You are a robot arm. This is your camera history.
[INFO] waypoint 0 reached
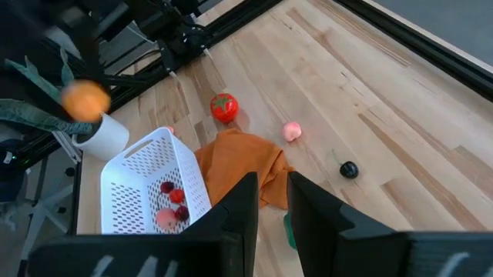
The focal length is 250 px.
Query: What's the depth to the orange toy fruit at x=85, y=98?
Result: 25.6cm
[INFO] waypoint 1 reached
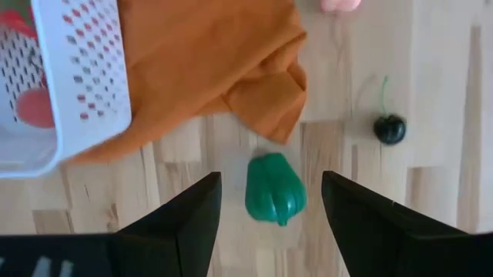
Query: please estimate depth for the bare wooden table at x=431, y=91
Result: 20.4cm
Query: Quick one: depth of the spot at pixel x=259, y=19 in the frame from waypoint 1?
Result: 18.9cm
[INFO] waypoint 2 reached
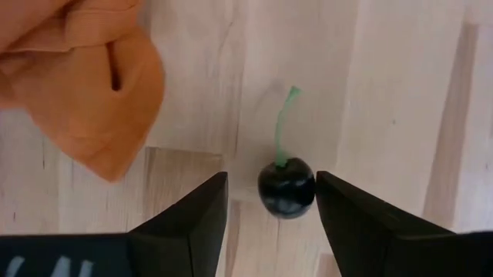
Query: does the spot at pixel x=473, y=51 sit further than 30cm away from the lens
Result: no
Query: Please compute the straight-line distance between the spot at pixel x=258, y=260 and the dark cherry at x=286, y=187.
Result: 5.1cm
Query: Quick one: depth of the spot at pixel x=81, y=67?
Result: 10.1cm
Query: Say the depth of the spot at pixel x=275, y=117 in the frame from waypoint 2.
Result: 11.7cm
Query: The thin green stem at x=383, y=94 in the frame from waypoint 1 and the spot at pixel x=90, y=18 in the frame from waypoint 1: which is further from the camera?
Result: the thin green stem at x=383, y=94 in the frame from waypoint 1
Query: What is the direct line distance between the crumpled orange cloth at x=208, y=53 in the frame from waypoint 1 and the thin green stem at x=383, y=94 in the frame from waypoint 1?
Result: 14.7cm
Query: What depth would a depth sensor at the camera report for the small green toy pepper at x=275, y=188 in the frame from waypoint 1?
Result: 18.5cm
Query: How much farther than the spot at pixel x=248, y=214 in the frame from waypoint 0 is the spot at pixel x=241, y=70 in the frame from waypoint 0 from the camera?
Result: 49.7cm
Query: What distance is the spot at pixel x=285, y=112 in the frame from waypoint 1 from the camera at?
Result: 19.9cm
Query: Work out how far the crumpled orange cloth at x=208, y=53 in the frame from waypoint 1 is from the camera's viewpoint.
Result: 19.7cm
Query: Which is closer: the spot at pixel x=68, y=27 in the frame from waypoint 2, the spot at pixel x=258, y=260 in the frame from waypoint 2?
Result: the spot at pixel x=68, y=27 in the frame from waypoint 2
